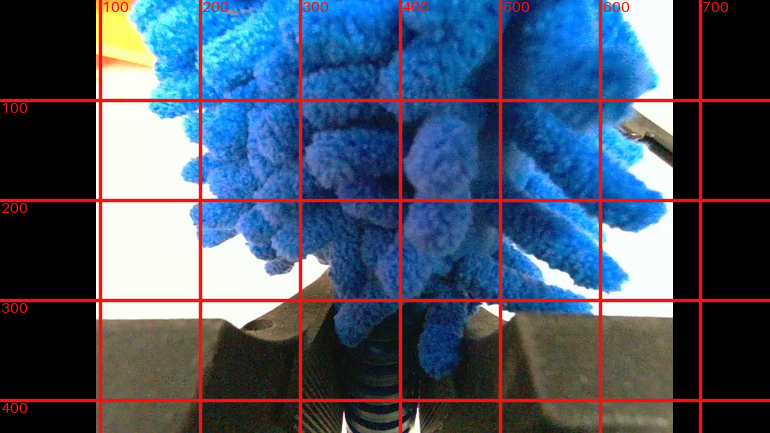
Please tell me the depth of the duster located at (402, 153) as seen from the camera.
roughly 2.3 in
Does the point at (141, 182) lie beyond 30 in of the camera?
nope
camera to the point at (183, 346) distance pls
roughly 1.3 in
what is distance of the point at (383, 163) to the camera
roughly 2.3 in
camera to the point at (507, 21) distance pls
roughly 1.9 in
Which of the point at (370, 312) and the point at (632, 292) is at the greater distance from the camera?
the point at (632, 292)
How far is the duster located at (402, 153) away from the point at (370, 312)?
roughly 1.4 in
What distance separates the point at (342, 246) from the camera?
roughly 2.7 in
